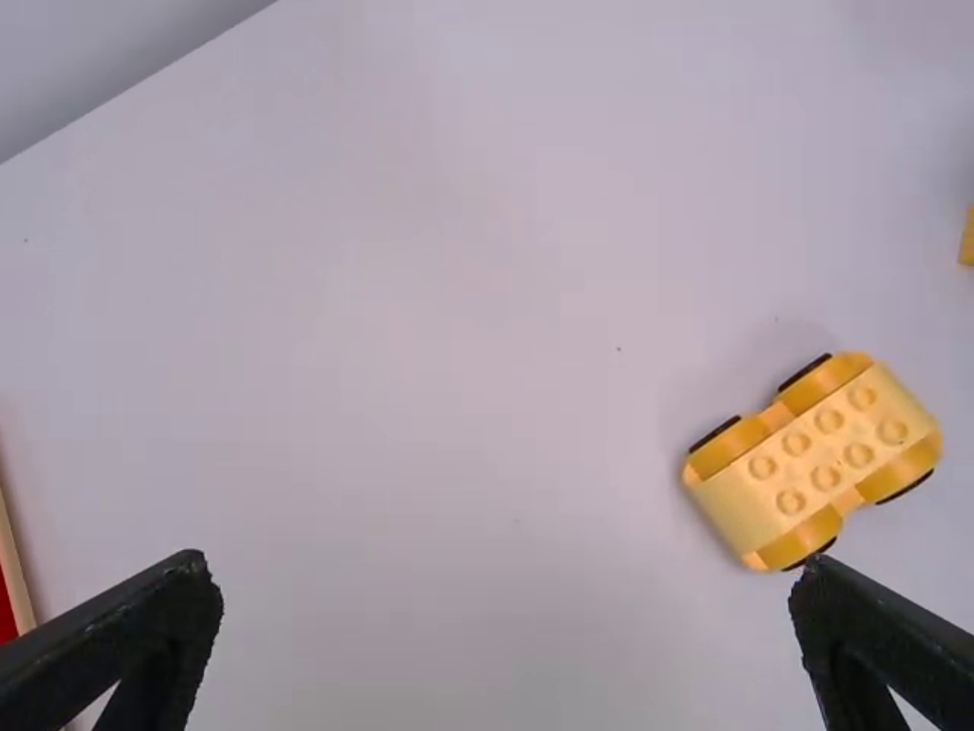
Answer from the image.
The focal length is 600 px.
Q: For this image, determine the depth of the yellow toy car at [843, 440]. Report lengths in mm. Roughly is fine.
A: 225 mm
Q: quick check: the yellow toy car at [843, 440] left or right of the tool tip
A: Right
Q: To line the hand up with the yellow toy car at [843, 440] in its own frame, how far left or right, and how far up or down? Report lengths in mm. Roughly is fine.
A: Right 131 mm, down 50 mm
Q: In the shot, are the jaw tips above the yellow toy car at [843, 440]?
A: No
